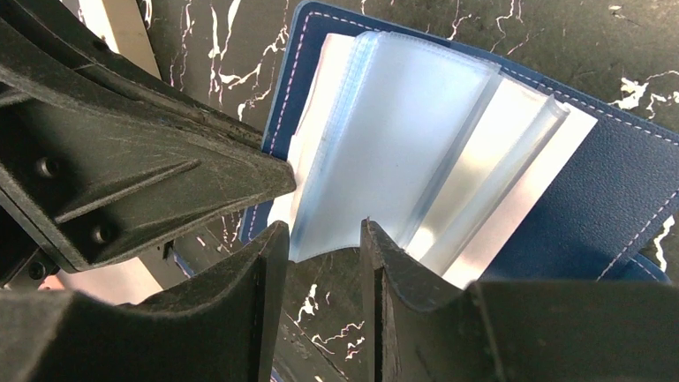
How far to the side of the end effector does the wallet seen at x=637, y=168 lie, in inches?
For the wallet seen at x=637, y=168: 4.2 inches to the right.
